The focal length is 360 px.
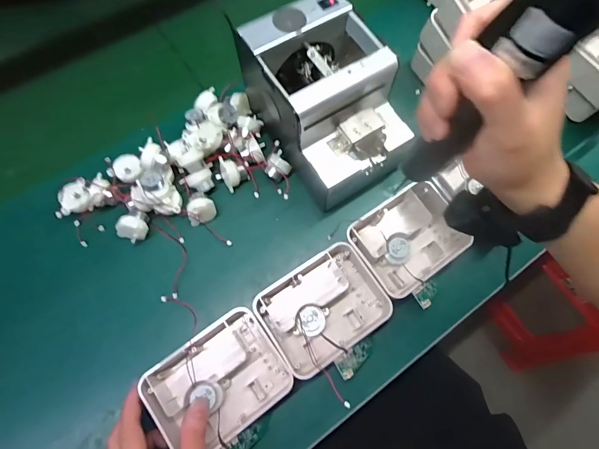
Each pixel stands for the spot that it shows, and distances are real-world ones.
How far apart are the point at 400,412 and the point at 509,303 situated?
2.031ft

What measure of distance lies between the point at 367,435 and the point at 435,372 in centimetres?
12.2

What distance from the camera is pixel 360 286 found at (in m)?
0.43

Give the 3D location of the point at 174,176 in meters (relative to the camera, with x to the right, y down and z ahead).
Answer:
(-0.154, -0.061, 0.463)

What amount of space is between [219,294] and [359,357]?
17.5 centimetres

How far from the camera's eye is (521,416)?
0.98 meters

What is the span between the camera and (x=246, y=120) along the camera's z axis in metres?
0.47

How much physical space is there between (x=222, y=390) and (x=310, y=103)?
305mm

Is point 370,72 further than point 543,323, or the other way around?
point 543,323

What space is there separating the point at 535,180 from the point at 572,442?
1.02 m

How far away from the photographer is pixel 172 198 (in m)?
0.44

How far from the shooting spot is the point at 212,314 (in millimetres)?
426

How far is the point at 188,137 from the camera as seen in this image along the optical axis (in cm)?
46.9

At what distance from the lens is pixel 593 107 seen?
0.46m

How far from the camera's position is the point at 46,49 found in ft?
2.07

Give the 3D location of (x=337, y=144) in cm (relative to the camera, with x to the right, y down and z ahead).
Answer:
(4.3, -9.0, 40.1)

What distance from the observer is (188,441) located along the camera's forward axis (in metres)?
0.34

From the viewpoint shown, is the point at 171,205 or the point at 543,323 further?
the point at 543,323

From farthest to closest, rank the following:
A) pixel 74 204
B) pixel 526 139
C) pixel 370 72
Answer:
pixel 74 204 > pixel 370 72 > pixel 526 139

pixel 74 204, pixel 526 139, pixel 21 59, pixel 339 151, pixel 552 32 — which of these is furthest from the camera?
pixel 21 59

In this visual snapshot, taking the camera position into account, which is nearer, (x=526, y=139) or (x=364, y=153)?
(x=526, y=139)

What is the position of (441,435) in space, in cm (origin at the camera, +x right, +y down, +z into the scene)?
(18.2, 27.0, 45.9)

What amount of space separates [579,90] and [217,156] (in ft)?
1.60
